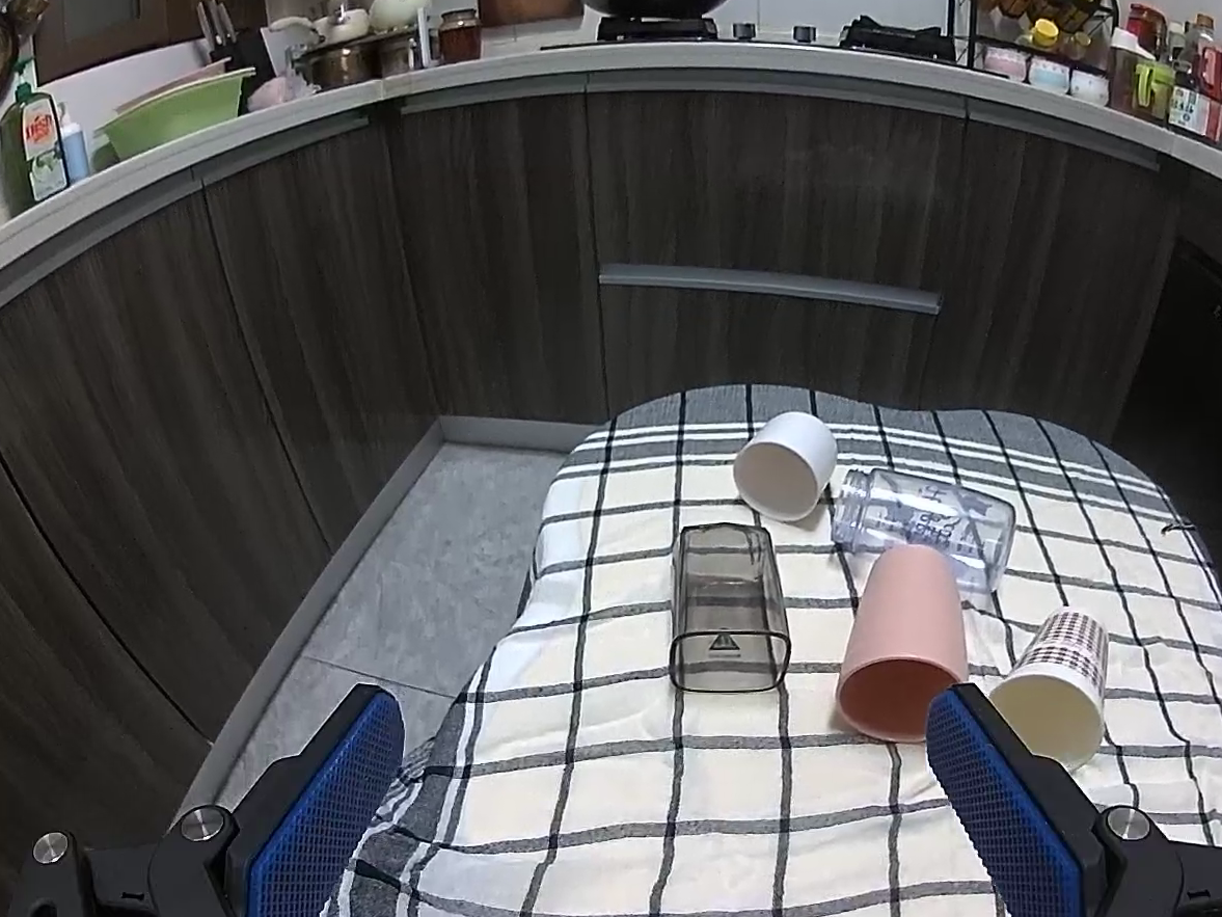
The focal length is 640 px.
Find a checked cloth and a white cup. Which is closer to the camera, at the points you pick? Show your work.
Checked cloth: at (628, 912), depth ≈ 27.0 cm
White cup: at (784, 472), depth ≈ 46.7 cm
Compare the depths: 27.0 < 46.7
Answer: checked cloth
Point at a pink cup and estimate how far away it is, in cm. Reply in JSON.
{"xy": [905, 654], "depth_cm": 30.5}
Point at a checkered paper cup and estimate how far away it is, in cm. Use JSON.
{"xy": [1049, 696], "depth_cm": 29.4}
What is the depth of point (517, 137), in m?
0.93
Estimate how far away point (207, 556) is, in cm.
71.7
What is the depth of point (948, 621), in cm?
33.3
